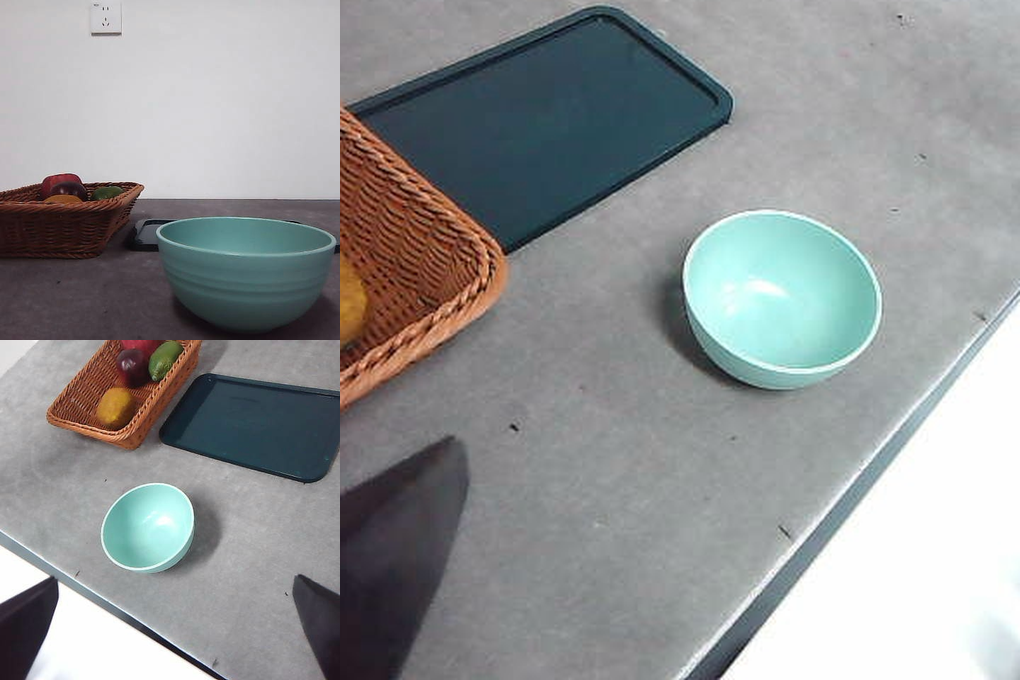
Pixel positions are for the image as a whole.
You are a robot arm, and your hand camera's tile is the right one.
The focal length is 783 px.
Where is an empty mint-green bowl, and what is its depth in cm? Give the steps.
Position in the image: (781, 296)
Endpoints: (695, 338), (862, 254)
Apparent size = √((862 − 695)² + (338 − 254)²) = 187 px
Real size ≈ 11.8 cm
Distance = focal length × real size / apparent size = 783 × 11.8 / 187 = 49.4 cm
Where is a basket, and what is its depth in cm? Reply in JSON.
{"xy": [456, 284], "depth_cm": 43.2}
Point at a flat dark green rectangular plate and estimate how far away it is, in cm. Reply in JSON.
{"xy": [543, 116], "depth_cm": 57.9}
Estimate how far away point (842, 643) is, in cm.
39.8
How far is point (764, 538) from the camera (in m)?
0.422
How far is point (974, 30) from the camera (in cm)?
78.9
